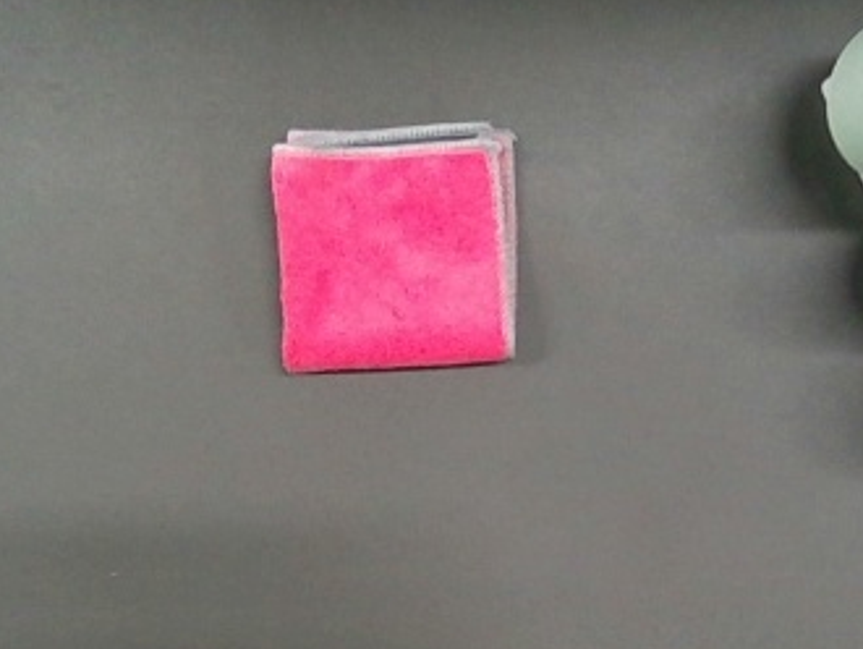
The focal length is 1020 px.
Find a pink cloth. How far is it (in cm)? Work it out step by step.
Position in the image: (398, 223)
Opposite edges: (390, 132), (401, 368)
Apparent span = sqrt((401 - 390)^2 + (368 - 132)^2) = 236 px
Real span: about 11.9 cm
Distance = focal length * real span / apparent span = 1020 * 11.9 / 236 = 51.4 cm
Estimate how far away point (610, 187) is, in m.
0.525
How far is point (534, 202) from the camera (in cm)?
52.7
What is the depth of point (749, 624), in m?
0.573
